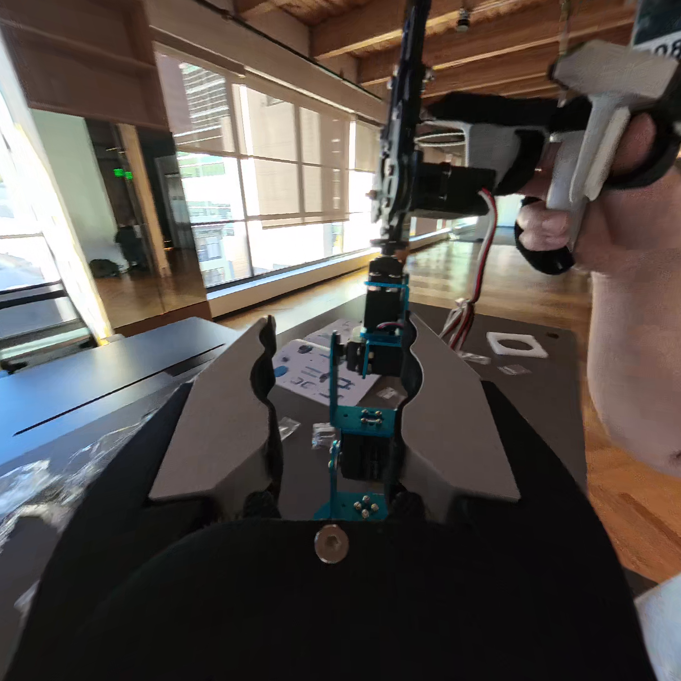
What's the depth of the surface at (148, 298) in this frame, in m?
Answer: 2.72
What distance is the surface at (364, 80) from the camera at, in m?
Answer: 4.78
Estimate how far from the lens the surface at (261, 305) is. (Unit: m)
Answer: 4.43
